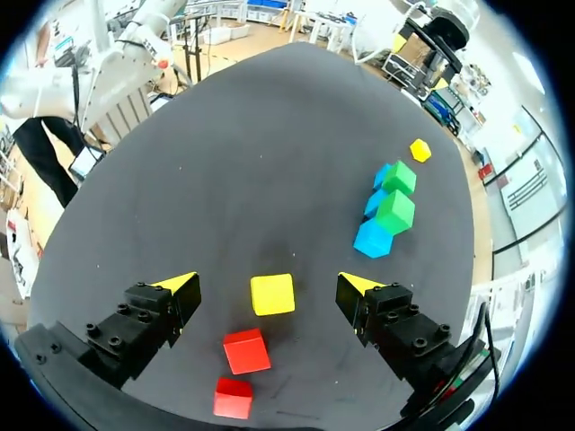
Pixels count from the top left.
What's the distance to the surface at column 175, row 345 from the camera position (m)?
That's 0.122m.
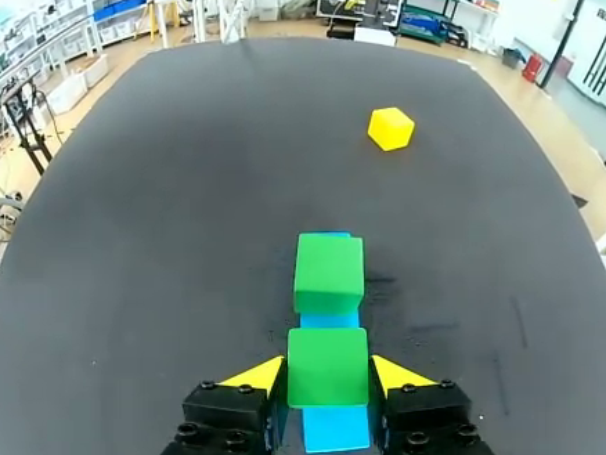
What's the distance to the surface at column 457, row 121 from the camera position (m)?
That's 0.323m.
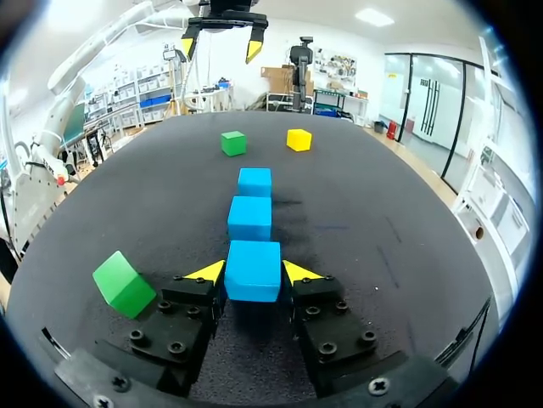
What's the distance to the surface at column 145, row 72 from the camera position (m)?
That's 2.960m.
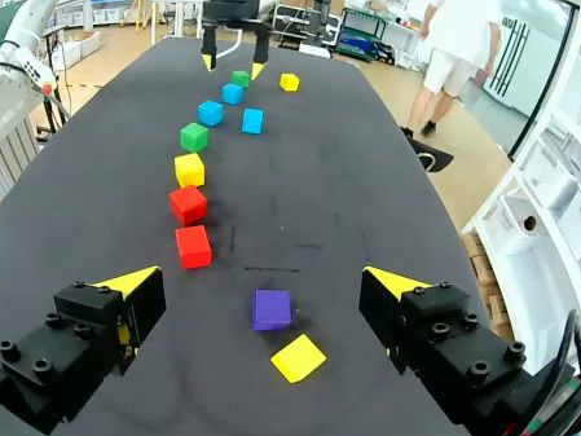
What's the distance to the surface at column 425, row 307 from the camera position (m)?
That's 0.069m.
